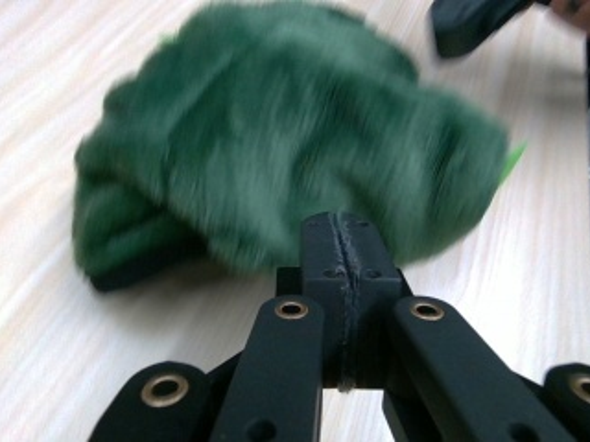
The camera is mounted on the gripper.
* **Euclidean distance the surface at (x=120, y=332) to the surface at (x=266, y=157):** 8.7 cm
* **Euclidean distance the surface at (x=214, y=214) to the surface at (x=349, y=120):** 5.3 cm
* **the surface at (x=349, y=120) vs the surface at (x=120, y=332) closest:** the surface at (x=349, y=120)
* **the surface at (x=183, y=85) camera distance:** 13.3 cm
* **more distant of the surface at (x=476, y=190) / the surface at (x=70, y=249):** the surface at (x=70, y=249)
